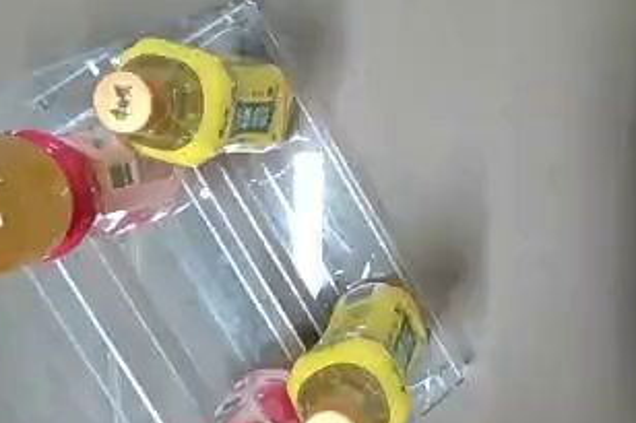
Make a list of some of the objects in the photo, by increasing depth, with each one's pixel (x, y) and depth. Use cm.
1. yellow label bottle: [170, 102]; 38.4 cm
2. red object: [77, 168]; 39.4 cm

